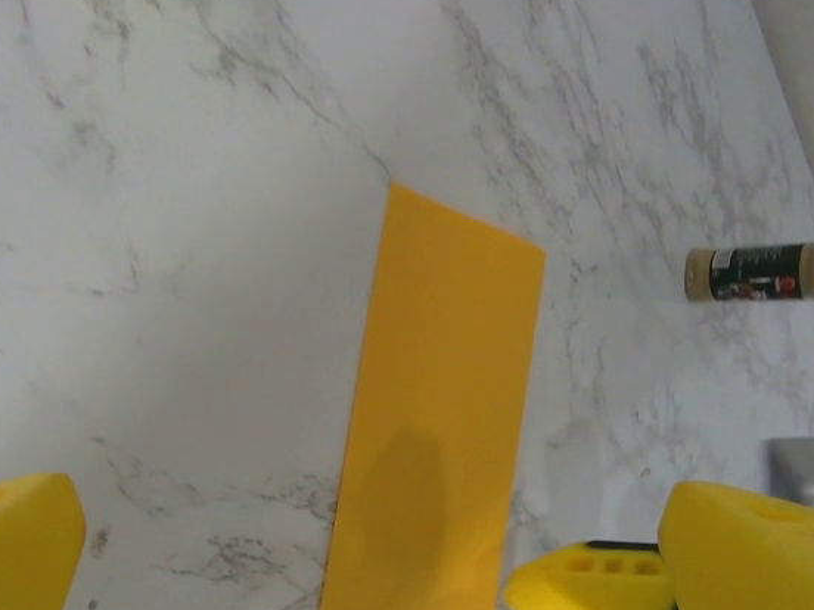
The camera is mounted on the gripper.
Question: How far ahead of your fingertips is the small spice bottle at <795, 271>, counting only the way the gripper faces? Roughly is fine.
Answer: 26 cm

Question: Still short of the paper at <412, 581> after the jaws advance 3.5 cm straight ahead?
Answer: yes

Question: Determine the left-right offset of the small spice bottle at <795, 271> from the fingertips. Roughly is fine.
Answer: right 26 cm

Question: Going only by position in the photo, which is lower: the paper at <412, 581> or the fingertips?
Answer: the paper at <412, 581>

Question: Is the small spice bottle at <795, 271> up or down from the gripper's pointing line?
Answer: down

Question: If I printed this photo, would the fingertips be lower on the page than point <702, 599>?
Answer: no

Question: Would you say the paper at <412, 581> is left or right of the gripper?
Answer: right

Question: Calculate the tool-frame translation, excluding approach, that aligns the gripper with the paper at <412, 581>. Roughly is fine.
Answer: right 2 cm, then down 13 cm

